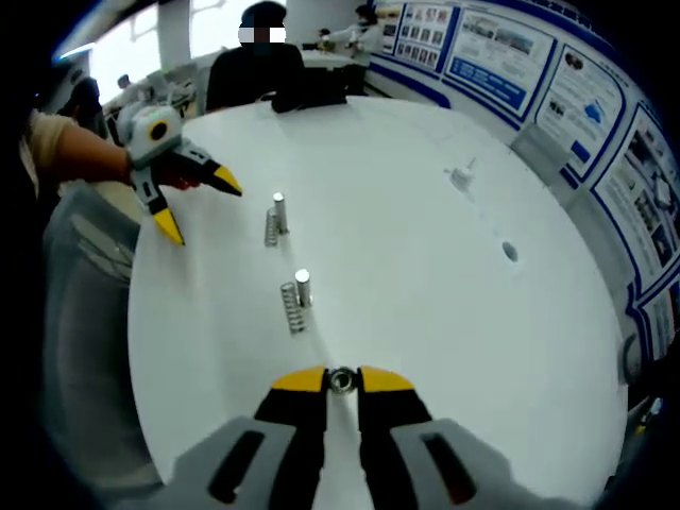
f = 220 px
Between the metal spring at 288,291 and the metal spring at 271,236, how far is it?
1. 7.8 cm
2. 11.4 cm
1
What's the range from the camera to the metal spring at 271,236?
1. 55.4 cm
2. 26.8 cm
2
